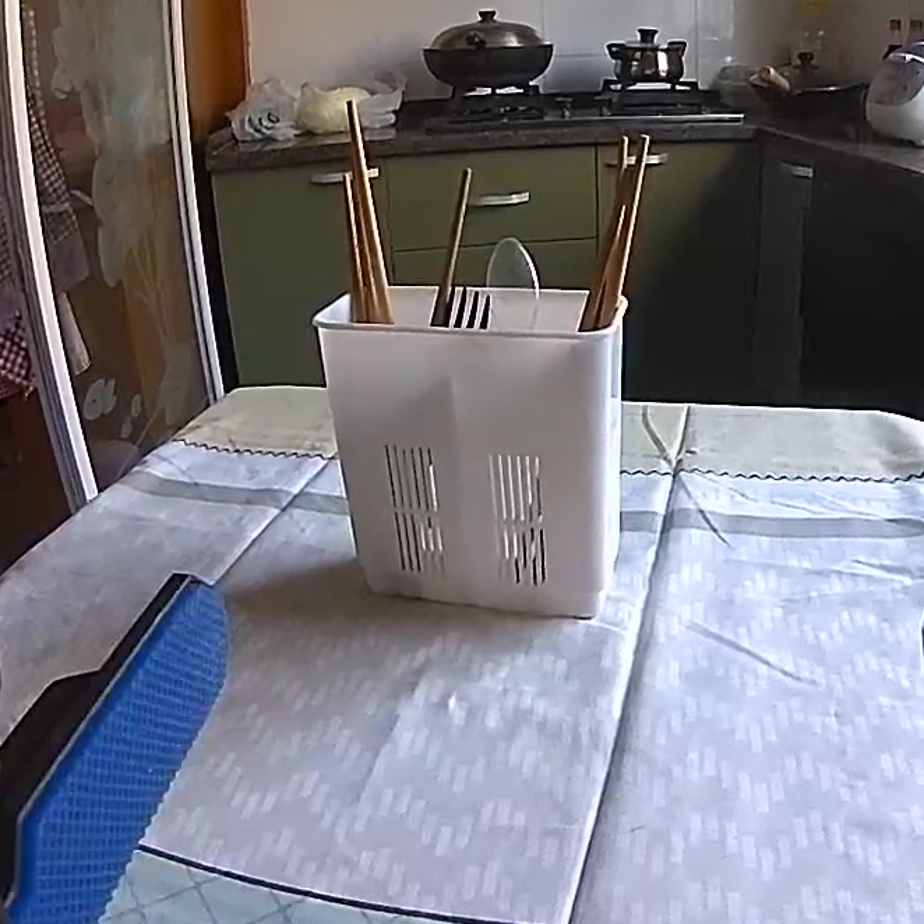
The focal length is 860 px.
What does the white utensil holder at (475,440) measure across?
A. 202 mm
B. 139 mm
B
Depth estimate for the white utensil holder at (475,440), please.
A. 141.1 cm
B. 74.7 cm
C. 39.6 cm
C
